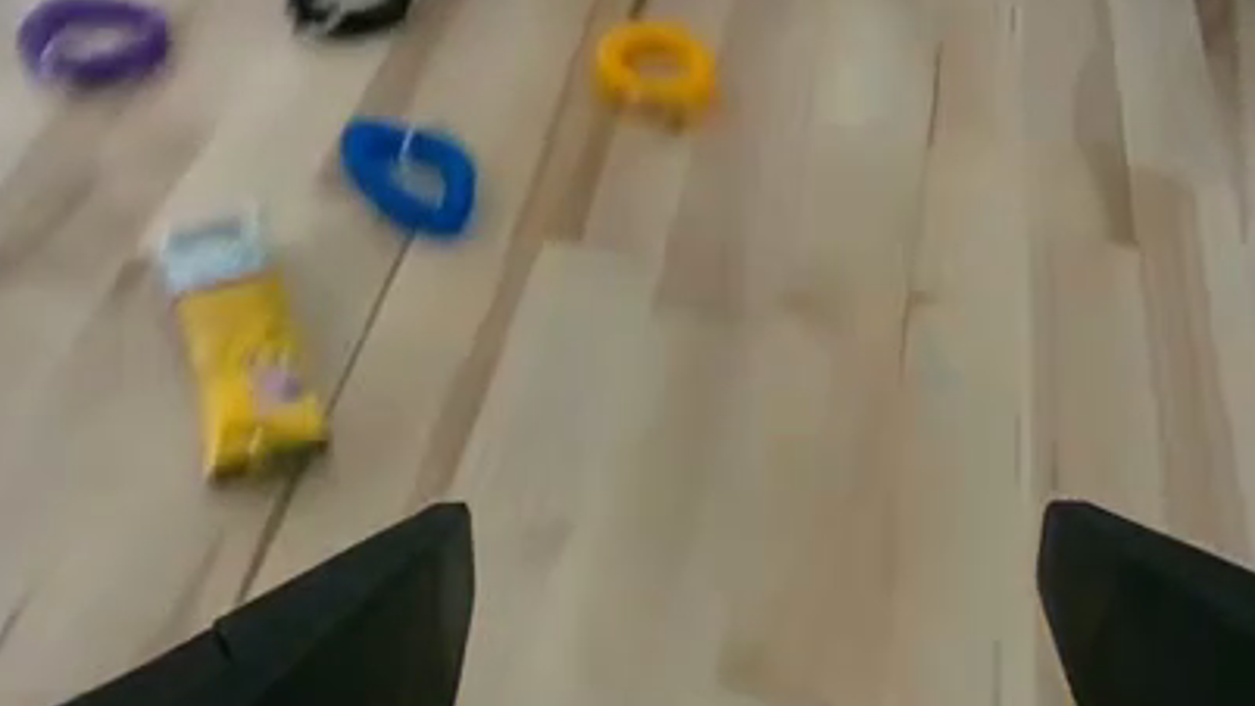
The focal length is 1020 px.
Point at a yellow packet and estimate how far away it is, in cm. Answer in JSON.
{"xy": [238, 332], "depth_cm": 30.0}
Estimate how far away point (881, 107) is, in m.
0.420
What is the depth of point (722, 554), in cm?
29.6
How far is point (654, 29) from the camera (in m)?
0.416
